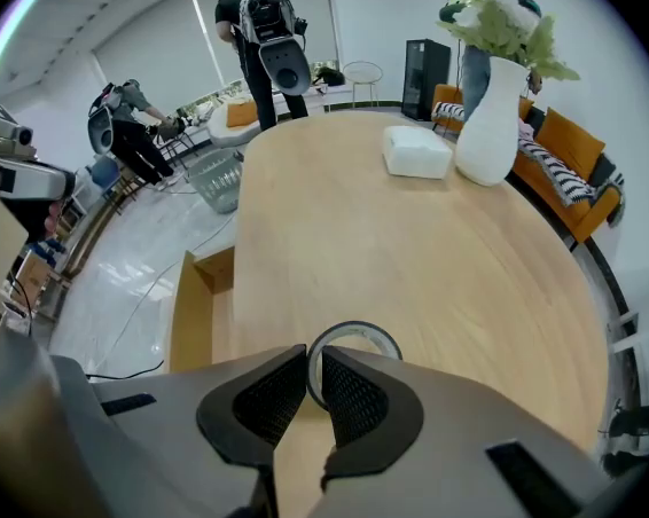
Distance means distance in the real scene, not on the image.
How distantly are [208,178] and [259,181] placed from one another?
76.4 cm

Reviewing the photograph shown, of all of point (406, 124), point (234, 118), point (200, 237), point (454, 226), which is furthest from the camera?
point (234, 118)

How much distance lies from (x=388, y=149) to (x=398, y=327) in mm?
259

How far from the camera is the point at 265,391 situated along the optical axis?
64mm

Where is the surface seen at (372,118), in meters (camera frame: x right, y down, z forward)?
(0.154, -0.440, 0.451)

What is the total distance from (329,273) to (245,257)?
10.1 centimetres

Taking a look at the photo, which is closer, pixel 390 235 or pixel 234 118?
pixel 390 235

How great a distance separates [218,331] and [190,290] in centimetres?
8.7

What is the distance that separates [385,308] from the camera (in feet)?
0.471

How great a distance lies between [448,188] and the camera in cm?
22.8

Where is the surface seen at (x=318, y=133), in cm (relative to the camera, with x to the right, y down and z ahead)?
(-1.3, -33.4, 40.3)

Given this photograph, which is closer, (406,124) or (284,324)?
(284,324)

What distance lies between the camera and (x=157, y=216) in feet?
3.838

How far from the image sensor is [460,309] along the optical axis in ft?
0.437

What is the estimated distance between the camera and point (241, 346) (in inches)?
5.34

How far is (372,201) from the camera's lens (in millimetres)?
223

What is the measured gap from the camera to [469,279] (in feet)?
0.484
